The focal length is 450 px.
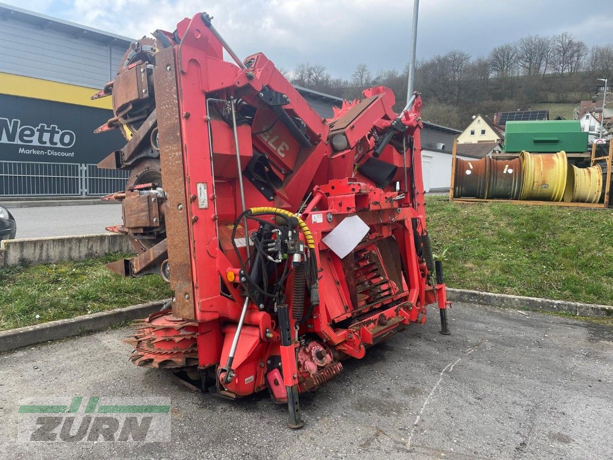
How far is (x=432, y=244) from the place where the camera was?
779cm

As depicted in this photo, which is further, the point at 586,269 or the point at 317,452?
the point at 586,269

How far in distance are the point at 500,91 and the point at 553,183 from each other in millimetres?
58746

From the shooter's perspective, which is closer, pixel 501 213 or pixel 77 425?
pixel 77 425

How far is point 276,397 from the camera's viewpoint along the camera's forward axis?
3.03 metres

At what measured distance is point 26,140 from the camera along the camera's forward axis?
15.7 meters

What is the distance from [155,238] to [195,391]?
120cm

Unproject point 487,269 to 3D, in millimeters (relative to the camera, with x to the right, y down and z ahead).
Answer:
(2763, 602, 6805)

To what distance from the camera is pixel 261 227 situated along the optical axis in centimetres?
308

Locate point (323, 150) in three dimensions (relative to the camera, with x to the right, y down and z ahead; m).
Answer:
(0.15, -0.70, 3.94)

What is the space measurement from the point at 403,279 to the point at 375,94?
2.01 meters

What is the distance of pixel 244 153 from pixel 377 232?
167 centimetres

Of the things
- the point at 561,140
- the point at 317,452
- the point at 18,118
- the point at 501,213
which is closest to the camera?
the point at 317,452

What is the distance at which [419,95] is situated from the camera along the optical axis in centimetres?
520

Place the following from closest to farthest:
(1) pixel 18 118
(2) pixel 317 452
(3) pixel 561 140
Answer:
1. (2) pixel 317 452
2. (3) pixel 561 140
3. (1) pixel 18 118

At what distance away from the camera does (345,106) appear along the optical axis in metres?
5.16

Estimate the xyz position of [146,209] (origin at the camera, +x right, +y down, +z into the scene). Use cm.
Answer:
(-112, -15, 312)

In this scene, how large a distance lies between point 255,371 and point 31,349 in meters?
2.32

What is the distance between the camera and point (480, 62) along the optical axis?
202 feet

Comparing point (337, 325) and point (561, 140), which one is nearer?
point (337, 325)

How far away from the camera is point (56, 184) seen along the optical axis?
1563 cm

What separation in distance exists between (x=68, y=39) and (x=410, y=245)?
66.8ft

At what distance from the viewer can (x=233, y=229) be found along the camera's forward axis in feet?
10.1
